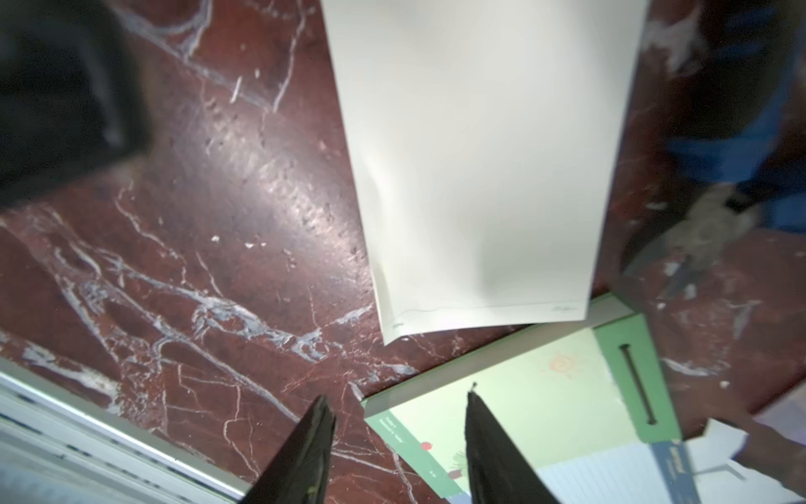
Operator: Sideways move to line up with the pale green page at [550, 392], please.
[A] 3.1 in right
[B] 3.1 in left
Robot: A
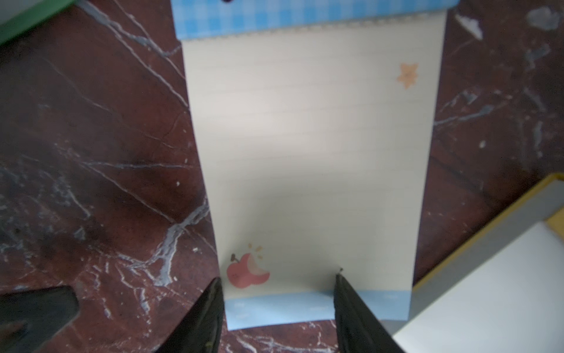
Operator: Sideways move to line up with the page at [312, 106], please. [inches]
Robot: 0.5 in right
